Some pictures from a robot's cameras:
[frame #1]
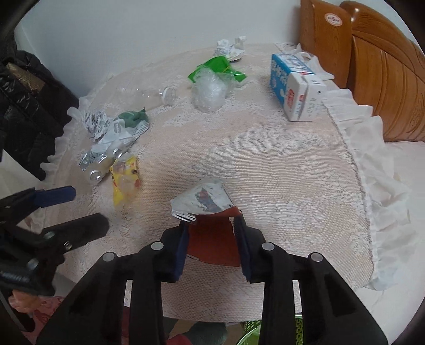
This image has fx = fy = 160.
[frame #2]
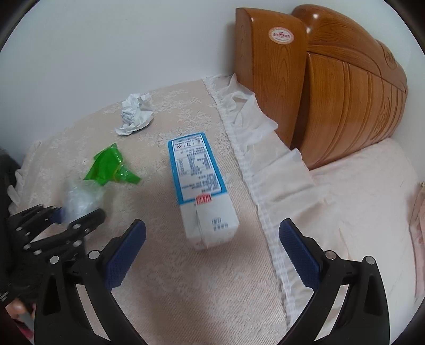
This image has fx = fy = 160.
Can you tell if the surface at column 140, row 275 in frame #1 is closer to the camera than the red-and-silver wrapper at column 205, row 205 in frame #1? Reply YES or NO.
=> YES
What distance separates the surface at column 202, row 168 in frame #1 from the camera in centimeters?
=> 18.8
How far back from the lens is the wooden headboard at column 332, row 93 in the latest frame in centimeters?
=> 29.1
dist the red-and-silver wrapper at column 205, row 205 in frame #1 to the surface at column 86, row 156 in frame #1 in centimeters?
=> 23.1
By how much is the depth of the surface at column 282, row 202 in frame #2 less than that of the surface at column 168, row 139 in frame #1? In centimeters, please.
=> 4.2
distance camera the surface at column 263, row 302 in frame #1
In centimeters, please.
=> 11.0
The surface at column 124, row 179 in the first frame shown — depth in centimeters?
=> 17.5
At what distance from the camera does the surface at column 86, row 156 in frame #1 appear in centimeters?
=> 20.8
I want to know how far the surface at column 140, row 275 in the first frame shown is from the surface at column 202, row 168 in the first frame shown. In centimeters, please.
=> 14.3
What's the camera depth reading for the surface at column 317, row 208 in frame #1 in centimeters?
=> 14.0
